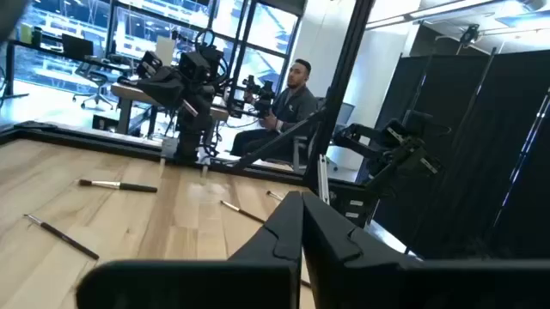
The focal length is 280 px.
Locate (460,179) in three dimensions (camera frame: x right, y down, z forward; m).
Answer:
(1.412, 0.175, 2.125)

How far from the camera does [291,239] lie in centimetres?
6.8

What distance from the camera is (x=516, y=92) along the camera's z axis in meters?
1.853

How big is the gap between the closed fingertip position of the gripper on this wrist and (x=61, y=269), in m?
0.345

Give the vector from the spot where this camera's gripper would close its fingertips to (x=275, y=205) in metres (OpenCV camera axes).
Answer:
(-0.013, 0.093, 0.536)

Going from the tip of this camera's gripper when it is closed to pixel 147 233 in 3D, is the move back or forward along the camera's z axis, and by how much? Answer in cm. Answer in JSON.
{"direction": "forward", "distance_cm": 31.2}

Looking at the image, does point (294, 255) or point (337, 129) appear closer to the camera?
point (294, 255)

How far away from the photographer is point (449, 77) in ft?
7.648

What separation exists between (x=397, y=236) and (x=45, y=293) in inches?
108.28

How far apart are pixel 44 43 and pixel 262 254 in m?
4.422

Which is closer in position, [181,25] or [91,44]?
[91,44]

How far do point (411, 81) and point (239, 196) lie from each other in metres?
2.634

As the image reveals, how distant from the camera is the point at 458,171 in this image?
214.7 cm

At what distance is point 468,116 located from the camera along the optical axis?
2.131 metres

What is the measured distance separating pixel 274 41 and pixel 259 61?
0.353 meters

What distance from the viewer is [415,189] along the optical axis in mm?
2477

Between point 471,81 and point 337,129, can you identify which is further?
point 471,81

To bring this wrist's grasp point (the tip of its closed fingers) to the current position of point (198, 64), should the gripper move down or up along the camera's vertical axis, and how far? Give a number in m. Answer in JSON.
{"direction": "up", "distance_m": 0.210}

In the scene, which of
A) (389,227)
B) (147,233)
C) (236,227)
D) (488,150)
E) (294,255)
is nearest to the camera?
(294,255)

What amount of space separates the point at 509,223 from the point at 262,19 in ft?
12.122

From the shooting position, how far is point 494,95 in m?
1.981

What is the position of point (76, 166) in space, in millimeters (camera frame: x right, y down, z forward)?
(-411, 20, 565)

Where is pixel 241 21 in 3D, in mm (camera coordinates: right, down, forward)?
(-474, -1839, 3765)

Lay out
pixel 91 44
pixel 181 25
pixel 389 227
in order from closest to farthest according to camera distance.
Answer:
pixel 389 227
pixel 91 44
pixel 181 25

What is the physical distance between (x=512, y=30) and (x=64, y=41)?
5479mm

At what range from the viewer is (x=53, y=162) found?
55.5 centimetres

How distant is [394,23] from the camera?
386.8cm
